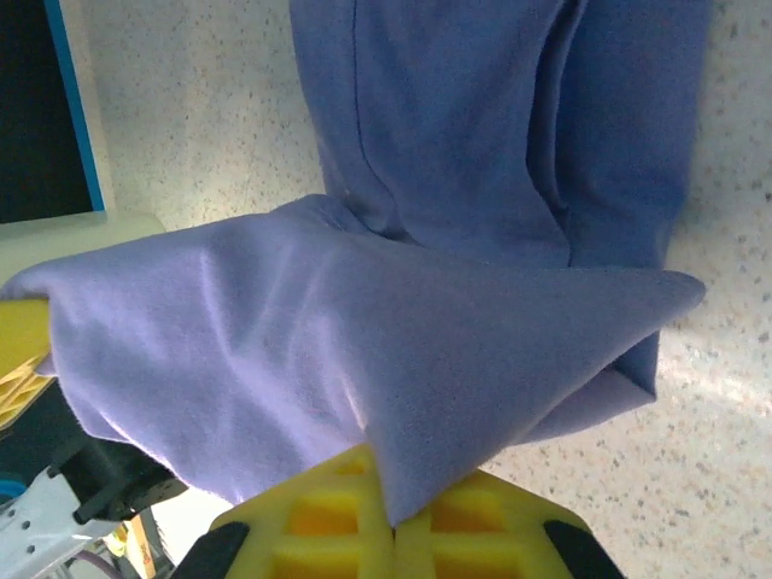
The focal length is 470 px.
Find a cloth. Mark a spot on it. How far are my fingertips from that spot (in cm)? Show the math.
Where the fingertips would meet: at (394, 469), depth ≈ 9.3 cm
Cloth: at (456, 306), depth ≈ 10.9 cm
Forward = object depth − fingertip depth = 10.9 − 9.3 = 1.6 cm
Right of the fingertips ≈ 1.4 cm
Down from the fingertips ≈ -3.2 cm
Straight-line distance = √(forward² + right² + down²) = √(1.6² + 1.4² + (-3.2)²) = 3.8 cm
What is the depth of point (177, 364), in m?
0.141
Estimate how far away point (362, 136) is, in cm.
25.2
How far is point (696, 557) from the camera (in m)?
0.223
